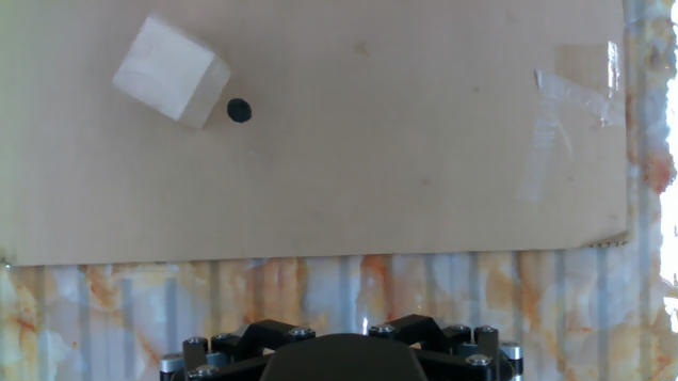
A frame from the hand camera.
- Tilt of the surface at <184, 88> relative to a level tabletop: 3 deg
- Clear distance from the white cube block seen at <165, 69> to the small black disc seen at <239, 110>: 9 millimeters
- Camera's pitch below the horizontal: 88 deg
